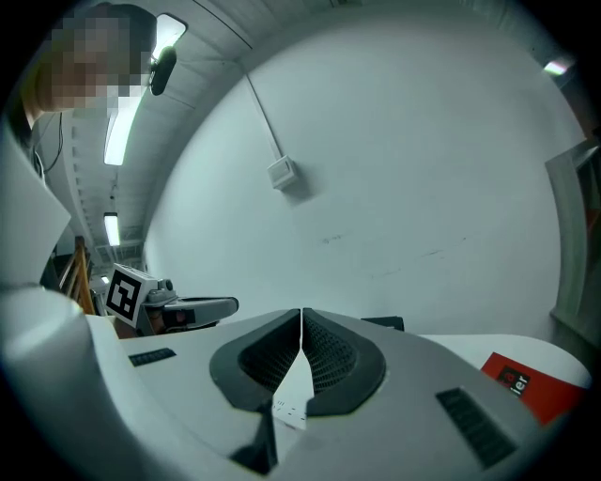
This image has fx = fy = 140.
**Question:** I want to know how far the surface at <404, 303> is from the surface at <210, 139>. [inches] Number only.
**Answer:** 47.7

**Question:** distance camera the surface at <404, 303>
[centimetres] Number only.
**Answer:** 34.4

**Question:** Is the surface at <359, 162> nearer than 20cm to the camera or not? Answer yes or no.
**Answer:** No

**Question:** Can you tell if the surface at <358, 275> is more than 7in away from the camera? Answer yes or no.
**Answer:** Yes

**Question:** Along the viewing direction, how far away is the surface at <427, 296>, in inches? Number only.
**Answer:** 12.3

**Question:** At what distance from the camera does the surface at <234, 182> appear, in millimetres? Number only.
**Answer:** 588

